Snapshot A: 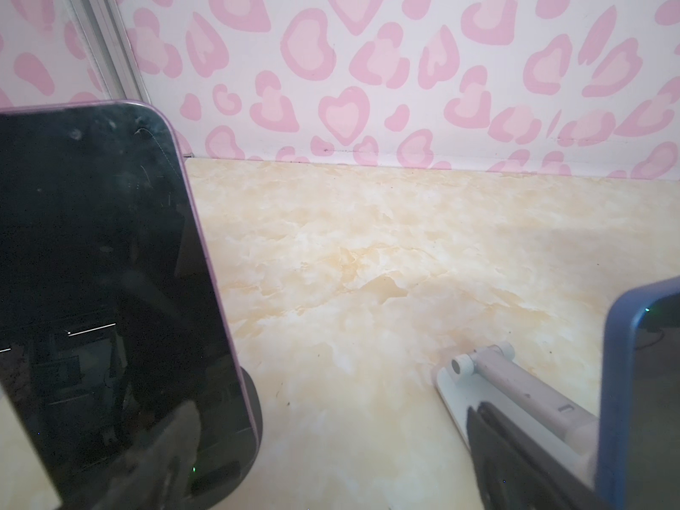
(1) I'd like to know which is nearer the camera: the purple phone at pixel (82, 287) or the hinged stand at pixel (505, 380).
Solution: the purple phone
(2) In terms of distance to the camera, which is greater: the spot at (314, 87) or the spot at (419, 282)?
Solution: the spot at (314, 87)
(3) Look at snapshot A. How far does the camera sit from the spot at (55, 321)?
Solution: about 91 millimeters
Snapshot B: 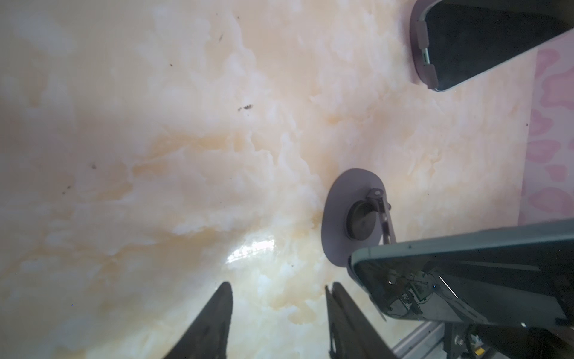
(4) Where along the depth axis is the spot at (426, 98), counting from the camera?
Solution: about 224 millimeters
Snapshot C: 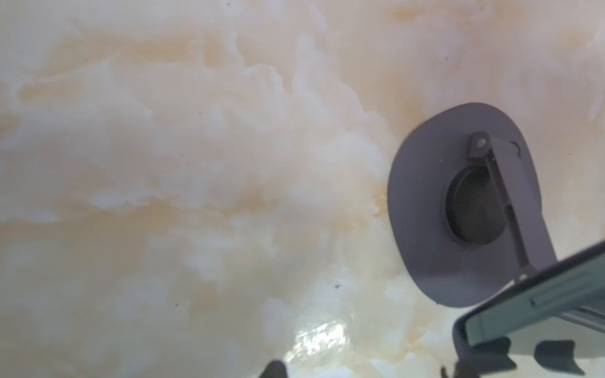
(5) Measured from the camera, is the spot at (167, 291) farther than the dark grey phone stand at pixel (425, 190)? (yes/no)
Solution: no
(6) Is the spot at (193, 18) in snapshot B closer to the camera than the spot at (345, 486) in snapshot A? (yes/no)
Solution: yes
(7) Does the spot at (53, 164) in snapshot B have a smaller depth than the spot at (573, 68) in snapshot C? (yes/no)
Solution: yes
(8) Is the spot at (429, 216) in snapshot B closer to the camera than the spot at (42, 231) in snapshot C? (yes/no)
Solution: no
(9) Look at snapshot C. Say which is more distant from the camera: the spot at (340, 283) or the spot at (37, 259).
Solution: the spot at (340, 283)
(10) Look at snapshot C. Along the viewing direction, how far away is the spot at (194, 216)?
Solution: about 137 millimeters
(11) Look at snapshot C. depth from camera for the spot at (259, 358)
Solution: about 144 millimeters
